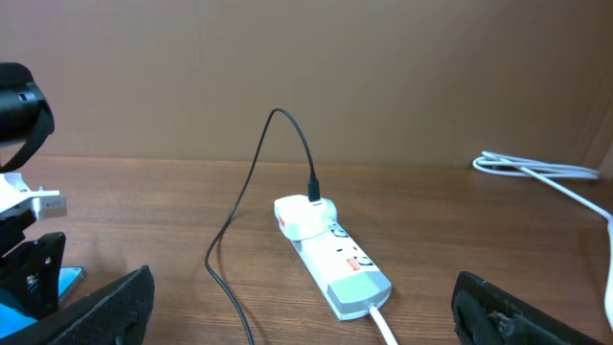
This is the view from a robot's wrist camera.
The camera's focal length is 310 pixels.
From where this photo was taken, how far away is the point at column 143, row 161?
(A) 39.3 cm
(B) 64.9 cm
B

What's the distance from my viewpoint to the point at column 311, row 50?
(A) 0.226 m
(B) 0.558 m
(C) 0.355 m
B

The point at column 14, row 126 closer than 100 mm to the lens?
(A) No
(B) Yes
A

